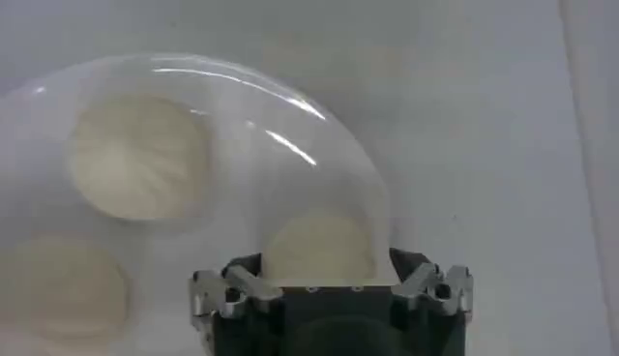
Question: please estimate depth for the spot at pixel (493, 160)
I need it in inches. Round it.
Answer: approximately 11 in

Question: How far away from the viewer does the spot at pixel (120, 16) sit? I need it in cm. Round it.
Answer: approximately 24 cm

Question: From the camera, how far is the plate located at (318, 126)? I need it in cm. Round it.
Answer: approximately 24 cm

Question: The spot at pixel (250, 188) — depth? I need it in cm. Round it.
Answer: approximately 24 cm

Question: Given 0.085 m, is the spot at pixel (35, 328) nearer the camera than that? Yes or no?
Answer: no

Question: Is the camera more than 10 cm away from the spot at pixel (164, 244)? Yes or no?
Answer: yes

